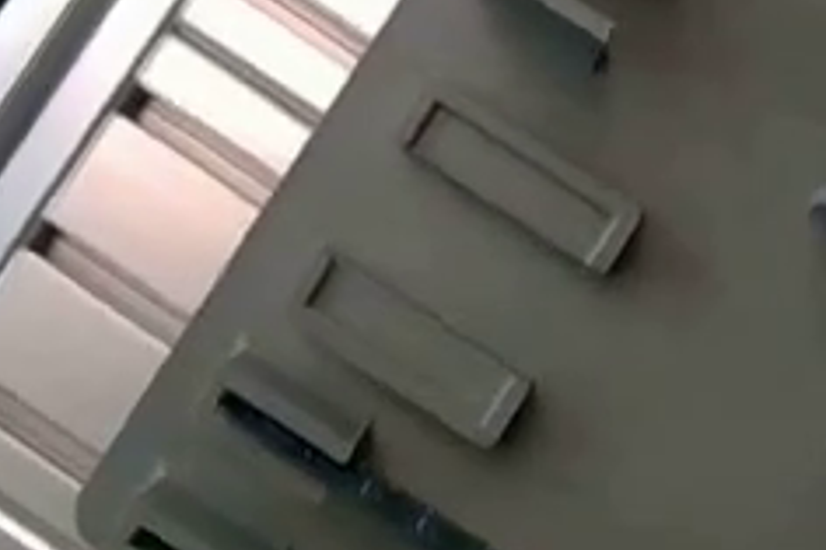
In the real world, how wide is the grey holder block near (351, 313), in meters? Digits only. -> 0.020
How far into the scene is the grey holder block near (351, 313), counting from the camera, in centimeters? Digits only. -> 31.8
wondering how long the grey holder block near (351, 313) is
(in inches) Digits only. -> 2.2
